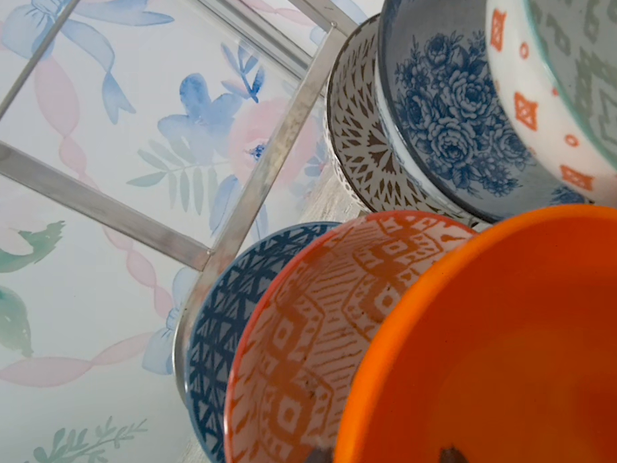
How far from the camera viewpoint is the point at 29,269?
615mm

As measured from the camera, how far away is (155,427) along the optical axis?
677mm

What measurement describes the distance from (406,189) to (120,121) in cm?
52.7

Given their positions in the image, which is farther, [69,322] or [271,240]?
[69,322]

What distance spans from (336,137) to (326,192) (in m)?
0.412

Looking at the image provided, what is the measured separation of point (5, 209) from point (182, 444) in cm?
36.4

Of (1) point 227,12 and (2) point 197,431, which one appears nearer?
(2) point 197,431

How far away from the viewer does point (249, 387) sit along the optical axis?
0.146 meters

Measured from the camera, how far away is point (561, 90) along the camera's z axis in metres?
0.097

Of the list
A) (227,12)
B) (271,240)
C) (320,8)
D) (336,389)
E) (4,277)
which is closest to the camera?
(336,389)

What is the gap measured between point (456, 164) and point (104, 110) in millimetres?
547

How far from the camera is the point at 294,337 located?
6.84 inches

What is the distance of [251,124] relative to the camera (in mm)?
695

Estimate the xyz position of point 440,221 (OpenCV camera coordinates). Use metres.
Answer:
(0.047, -0.003, 0.154)

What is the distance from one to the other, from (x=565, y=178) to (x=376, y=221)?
6.0cm

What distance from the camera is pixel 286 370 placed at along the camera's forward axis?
6.84 inches

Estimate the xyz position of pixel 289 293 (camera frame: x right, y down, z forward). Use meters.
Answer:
(-0.005, 0.019, 0.154)

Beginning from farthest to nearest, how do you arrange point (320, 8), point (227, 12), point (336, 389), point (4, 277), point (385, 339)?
point (227, 12)
point (4, 277)
point (320, 8)
point (336, 389)
point (385, 339)

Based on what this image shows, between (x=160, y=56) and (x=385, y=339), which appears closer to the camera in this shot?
(x=385, y=339)

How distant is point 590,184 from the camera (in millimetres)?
112

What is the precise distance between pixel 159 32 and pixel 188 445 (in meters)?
0.510

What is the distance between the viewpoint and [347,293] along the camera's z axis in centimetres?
18.7

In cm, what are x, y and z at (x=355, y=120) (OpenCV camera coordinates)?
(2.3, -5.0, 21.6)
